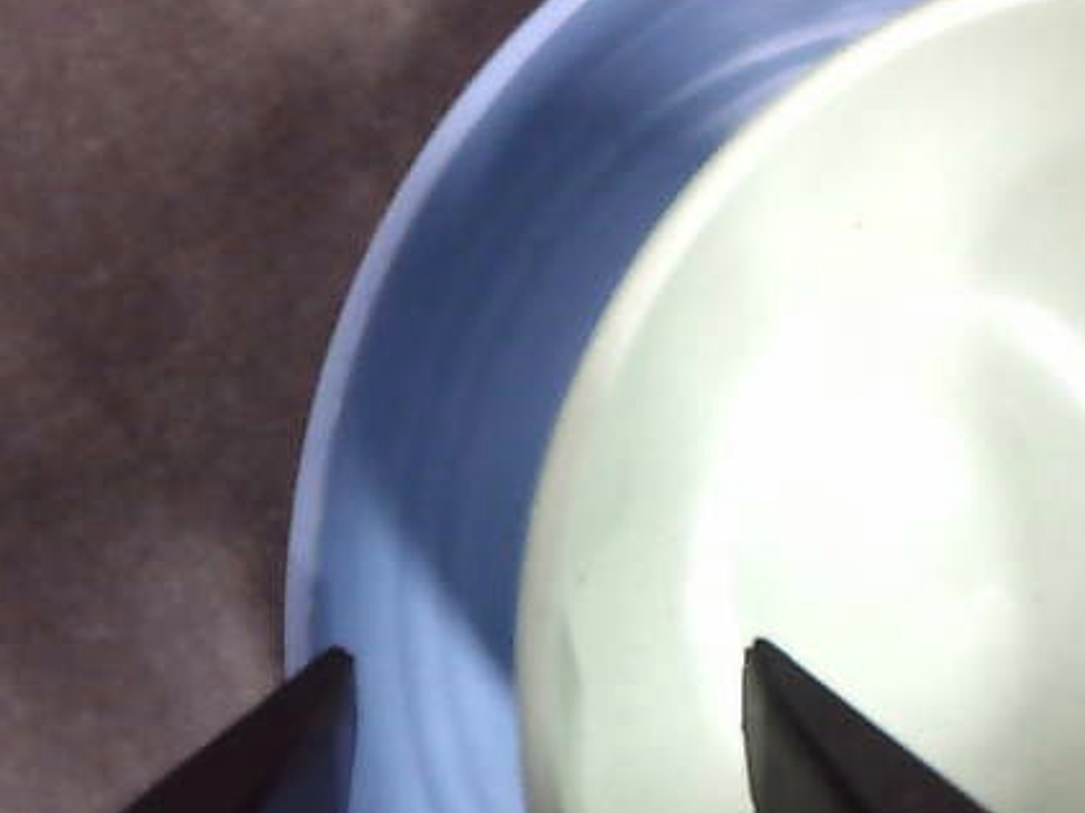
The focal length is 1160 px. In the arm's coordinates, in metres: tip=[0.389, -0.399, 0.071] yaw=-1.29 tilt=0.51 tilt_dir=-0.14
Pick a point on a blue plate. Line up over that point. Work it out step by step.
Blue plate: pixel (514, 229)
Where the gripper would land: (562, 678)
Offset right in the picture ≈ 0.000 m
Offset up in the picture ≈ 0.053 m
Picture right, in the arm's axes = (cos(yaw), sin(yaw)) = (cos(-1.29), sin(-1.29)) = (0.277, -0.961)
Picture up, in the arm's axes = (-sin(yaw), cos(yaw)) = (0.961, 0.277)
Move = offset right × picture right + offset up × picture up = 0.000 × (0.277, -0.961) + 0.053 × (0.961, 0.277) = (0.051, 0.015) m
Goal = tip + move = (0.389, -0.399) + (0.051, 0.015) = (0.440, -0.384) m
Distance to move = √(0.051² + 0.015²) = 0.053 m
Lined up before the move (within 0.02 m)? 0.053 ≥ 0.02, so no
